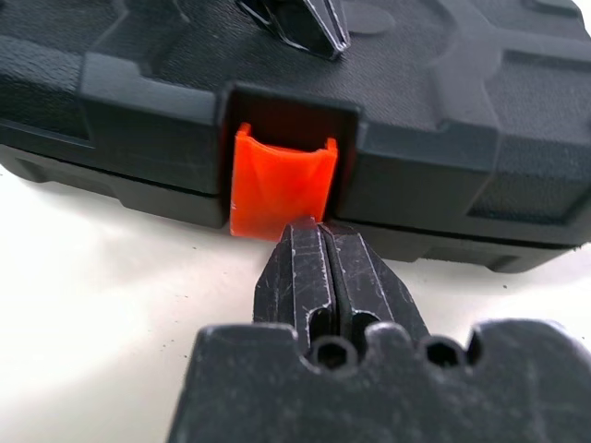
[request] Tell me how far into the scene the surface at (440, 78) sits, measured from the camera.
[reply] 10.7 centimetres.
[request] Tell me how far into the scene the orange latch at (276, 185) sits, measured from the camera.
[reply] 9.7 centimetres.
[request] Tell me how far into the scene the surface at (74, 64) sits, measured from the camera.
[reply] 9.2 centimetres.
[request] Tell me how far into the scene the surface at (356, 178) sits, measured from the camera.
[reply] 9.5 centimetres.
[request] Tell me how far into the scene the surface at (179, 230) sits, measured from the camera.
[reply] 13.7 centimetres.
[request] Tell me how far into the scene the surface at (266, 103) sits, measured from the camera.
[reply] 9.5 centimetres.
